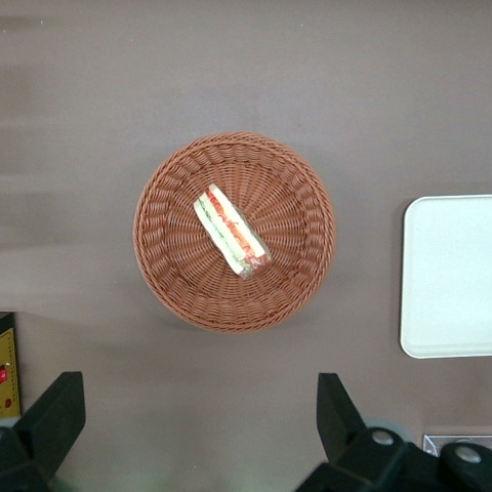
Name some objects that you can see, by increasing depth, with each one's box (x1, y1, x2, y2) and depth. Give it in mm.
1. packaged bread: [194, 183, 272, 279]; 519 mm
2. brown wicker basket: [133, 132, 335, 332]; 611 mm

